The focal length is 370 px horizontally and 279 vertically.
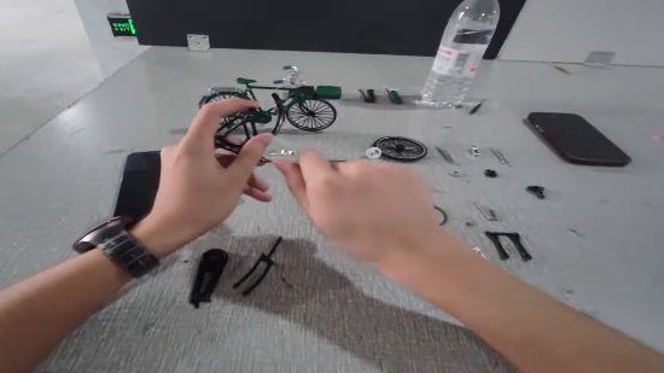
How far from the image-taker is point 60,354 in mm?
238

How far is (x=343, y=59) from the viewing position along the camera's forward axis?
775 millimetres

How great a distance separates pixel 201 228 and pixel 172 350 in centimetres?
11.1

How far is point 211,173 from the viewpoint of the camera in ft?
0.892

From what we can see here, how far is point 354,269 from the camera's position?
32.8cm

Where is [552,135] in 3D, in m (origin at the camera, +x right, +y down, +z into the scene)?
(0.299, -0.095, 0.563)

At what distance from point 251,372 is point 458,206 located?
282 mm

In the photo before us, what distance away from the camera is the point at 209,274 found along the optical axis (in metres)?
0.304

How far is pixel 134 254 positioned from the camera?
0.789ft

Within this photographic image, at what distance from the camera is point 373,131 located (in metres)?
0.534

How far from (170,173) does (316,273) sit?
161 mm

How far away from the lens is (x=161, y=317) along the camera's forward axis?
0.880ft

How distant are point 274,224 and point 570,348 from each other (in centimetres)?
23.9

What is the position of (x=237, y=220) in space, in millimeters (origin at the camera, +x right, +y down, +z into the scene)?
(-95, 44, 362)

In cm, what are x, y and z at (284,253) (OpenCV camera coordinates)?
(-4.4, 7.9, 33.4)

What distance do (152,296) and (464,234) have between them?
0.287 meters

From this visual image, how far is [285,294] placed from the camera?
0.298m

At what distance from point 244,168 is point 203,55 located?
0.658 meters
